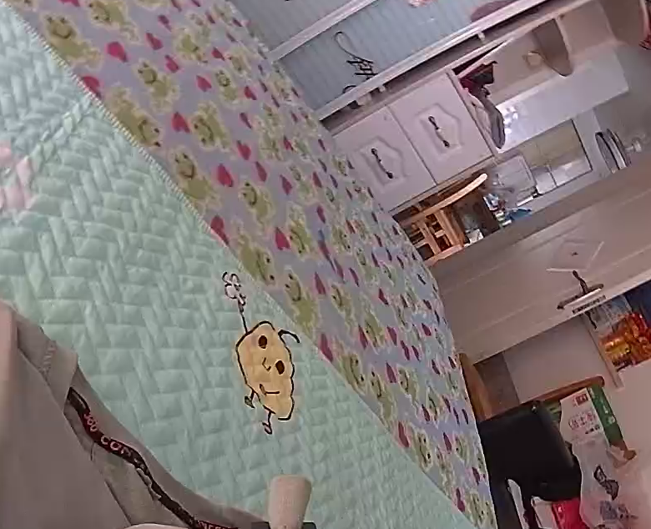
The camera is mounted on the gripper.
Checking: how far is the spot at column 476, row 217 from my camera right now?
3.80 m.
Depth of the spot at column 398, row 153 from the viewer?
2.22 m.
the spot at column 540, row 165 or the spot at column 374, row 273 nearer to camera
The spot at column 374, row 273.
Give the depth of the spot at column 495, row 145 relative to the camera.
2.23 m.
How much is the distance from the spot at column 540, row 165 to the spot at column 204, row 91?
3.01 m.
